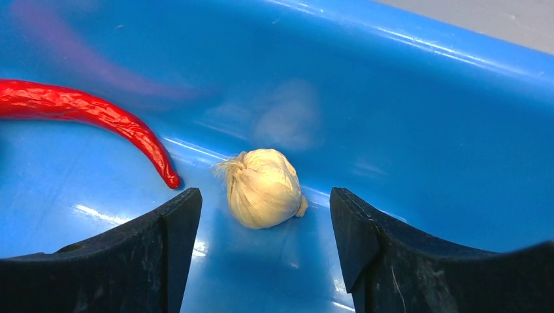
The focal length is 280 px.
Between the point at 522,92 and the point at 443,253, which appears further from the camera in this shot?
the point at 522,92

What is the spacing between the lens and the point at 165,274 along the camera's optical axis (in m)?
0.100

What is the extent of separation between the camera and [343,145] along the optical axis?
0.477 ft

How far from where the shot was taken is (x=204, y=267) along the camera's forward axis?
0.571 ft

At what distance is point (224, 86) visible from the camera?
0.452 feet

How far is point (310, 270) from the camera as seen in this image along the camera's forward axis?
0.581ft

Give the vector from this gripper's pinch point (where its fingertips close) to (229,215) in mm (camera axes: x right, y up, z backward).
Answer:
(-25, -19, -35)

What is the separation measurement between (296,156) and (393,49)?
0.285 ft

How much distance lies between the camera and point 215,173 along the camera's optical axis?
18.8 centimetres

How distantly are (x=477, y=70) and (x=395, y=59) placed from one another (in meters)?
0.026

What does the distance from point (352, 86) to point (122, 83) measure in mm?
129

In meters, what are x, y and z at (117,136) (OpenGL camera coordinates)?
(-0.111, 0.015, -0.193)

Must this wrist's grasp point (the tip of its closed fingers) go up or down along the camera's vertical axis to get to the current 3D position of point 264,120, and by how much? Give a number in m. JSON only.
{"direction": "up", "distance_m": 0.038}

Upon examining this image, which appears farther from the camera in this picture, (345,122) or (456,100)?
(345,122)

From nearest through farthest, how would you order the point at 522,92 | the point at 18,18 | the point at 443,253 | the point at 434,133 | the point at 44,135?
the point at 443,253, the point at 522,92, the point at 434,133, the point at 18,18, the point at 44,135

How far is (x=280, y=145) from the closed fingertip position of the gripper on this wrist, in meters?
0.031

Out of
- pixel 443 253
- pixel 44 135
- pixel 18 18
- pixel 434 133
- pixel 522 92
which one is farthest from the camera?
pixel 44 135

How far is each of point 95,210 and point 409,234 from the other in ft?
0.602

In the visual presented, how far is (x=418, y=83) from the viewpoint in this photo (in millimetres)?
101

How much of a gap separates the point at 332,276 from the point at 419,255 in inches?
5.02

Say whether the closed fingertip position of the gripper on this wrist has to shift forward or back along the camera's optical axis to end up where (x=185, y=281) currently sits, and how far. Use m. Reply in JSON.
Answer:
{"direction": "back", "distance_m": 0.027}

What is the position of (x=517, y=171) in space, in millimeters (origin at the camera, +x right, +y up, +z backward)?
(99, -5, -116)

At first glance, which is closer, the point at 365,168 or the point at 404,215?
the point at 365,168

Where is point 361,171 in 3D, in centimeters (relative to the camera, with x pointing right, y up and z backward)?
(4.7, -0.7, -16.0)

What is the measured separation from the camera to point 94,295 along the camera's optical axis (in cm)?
6.2

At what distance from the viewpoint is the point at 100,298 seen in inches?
2.52

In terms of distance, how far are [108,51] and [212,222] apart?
0.369ft
